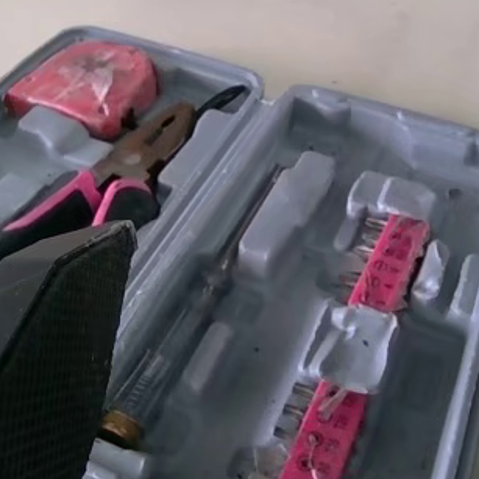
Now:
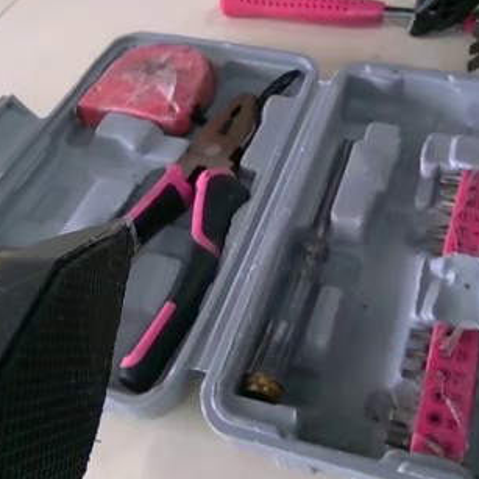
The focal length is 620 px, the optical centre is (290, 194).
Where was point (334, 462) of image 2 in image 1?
out of view
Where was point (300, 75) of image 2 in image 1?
[245, 92]
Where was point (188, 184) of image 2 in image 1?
[97, 193]
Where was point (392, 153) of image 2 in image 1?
[320, 187]
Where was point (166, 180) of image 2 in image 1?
[74, 185]
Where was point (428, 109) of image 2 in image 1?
[372, 145]
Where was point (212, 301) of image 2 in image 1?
hidden
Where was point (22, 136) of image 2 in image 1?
out of view
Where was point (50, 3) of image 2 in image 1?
out of view
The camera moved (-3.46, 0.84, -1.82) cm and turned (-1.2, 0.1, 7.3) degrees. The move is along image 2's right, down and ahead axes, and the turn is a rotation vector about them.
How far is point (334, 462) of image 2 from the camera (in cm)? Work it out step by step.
Match in image 1: out of view, so can't triangulate
Estimated depth ≈ 18.5 cm
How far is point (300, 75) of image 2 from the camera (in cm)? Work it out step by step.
Match in image 1: (245, 92)
Lens distortion: small
With the camera's turn undone = (245, 92) rotated by (1.2, -0.1, -7.3) degrees = (230, 85)
Shift in x = 230 − 300 = -70 px
Pixels from centre = 230 − 290 = -60 px
Depth = (focal length × move right − pixels from centre × move ahead) / shift = (620 × (-3.46) − (-60) × (-1.82)) / (-70) = (-2145.2 − 109.2) / (-70) = -2254.4 / (-70) = 32.2 cm
